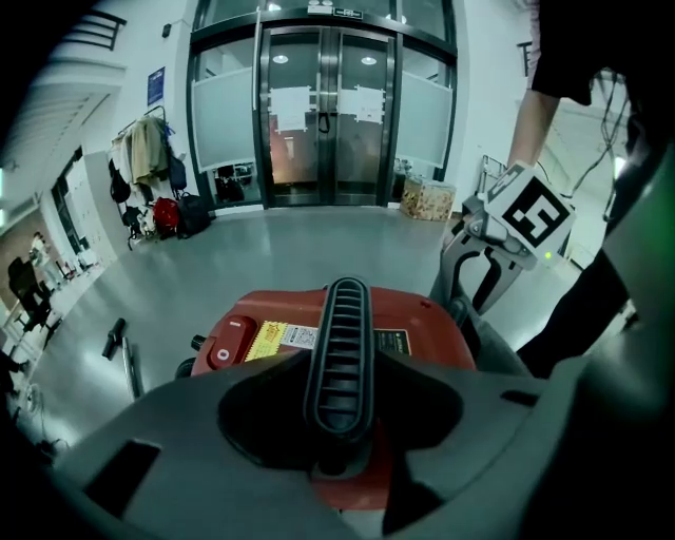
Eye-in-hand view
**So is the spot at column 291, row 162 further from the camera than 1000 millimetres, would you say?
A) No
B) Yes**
B) Yes

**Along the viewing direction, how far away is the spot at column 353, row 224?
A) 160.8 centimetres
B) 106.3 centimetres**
A) 160.8 centimetres

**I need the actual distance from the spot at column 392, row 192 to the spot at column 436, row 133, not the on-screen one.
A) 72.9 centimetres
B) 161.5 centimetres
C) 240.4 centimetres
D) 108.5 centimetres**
D) 108.5 centimetres

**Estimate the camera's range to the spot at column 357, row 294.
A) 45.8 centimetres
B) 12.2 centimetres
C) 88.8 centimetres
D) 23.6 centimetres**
B) 12.2 centimetres

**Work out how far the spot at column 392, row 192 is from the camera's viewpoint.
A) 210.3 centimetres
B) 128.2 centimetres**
A) 210.3 centimetres

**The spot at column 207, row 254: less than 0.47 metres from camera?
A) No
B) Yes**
A) No

